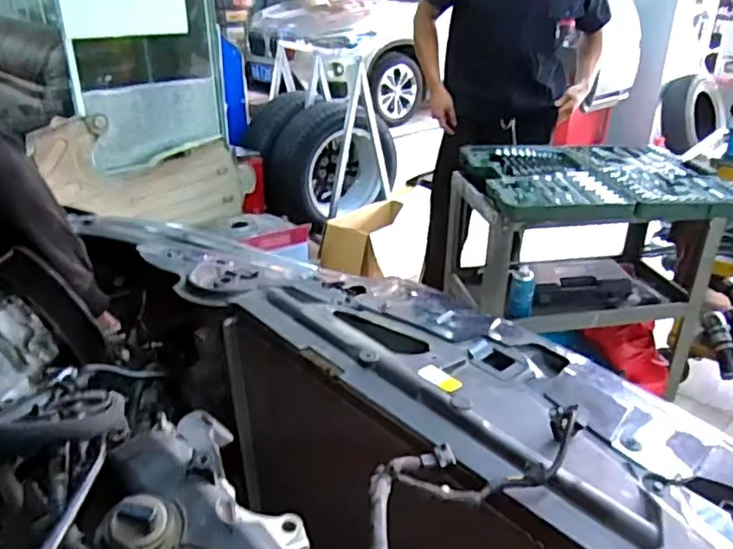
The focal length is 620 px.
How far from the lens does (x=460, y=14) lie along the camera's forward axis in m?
1.805

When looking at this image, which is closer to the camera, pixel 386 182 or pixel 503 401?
pixel 503 401

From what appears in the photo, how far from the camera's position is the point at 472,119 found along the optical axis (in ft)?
6.454

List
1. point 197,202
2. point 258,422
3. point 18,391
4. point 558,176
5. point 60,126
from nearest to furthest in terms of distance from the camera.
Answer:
point 18,391 → point 258,422 → point 558,176 → point 60,126 → point 197,202

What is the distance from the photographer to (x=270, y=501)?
0.979 m

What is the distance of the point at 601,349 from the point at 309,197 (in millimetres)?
1471

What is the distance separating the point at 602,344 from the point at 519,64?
902 millimetres

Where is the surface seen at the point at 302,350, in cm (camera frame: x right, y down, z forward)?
(-7.7, 9.0, 74.7)

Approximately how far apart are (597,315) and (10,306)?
1.523m

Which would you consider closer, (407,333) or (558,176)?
(407,333)

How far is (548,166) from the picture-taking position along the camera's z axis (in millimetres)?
1718

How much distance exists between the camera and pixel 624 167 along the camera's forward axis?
1.702m

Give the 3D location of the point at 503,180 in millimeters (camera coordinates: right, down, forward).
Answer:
(355, -243, 1603)

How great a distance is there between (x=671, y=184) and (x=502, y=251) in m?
0.478

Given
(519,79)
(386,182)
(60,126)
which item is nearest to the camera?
(519,79)

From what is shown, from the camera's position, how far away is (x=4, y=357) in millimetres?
521

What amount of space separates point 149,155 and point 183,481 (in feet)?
6.962

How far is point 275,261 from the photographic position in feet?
3.617

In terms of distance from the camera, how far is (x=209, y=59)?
240.4cm

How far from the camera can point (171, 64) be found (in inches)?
91.36

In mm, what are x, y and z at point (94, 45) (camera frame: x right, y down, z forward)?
(-971, -821, 2259)

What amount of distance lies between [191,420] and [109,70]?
2.158m

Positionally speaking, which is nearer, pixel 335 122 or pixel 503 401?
pixel 503 401
